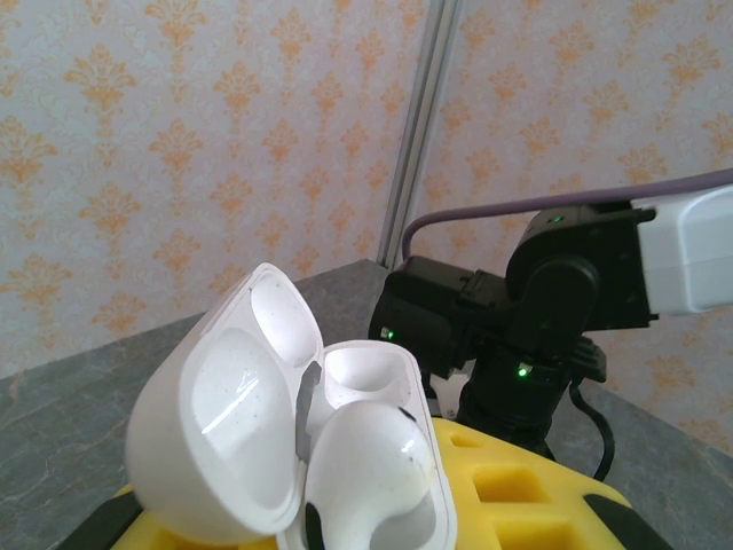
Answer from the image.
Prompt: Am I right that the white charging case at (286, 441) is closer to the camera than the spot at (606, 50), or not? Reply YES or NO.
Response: YES

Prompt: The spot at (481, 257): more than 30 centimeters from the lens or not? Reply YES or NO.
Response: YES

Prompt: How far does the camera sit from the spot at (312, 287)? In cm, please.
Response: Looks like 71.0 centimeters.

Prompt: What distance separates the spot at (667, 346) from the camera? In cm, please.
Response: 60.6 centimeters.

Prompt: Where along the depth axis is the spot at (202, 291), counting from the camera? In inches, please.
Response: It's 23.1 inches away.

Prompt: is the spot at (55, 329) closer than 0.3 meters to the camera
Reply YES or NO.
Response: NO

